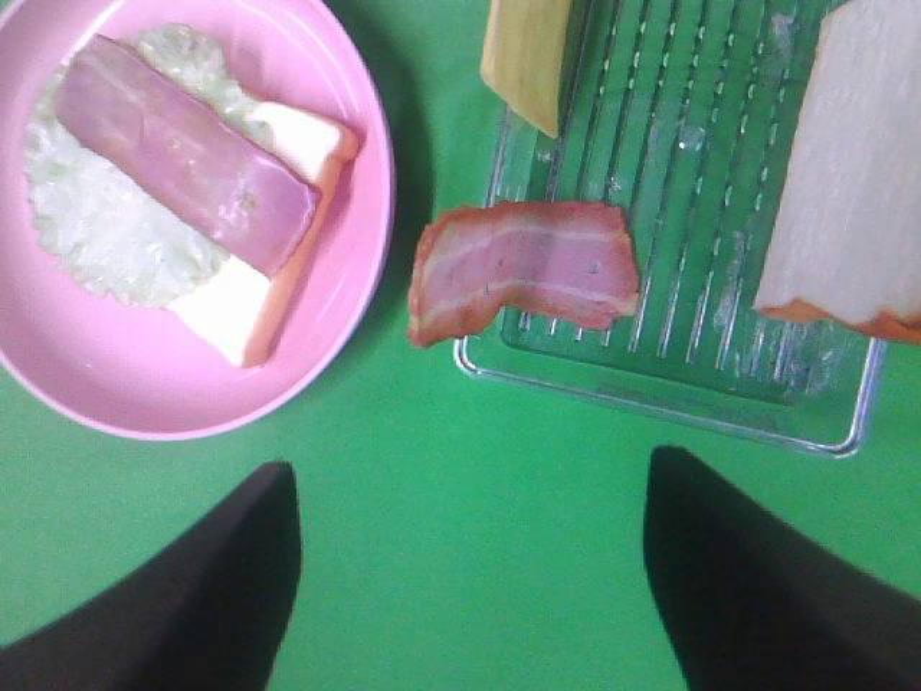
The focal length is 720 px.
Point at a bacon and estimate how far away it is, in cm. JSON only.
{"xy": [222, 183], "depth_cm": 28.6}
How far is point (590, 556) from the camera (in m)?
0.294
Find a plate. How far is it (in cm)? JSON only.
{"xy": [120, 367], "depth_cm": 32.6}
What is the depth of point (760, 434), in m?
0.234
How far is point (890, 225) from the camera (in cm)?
17.7
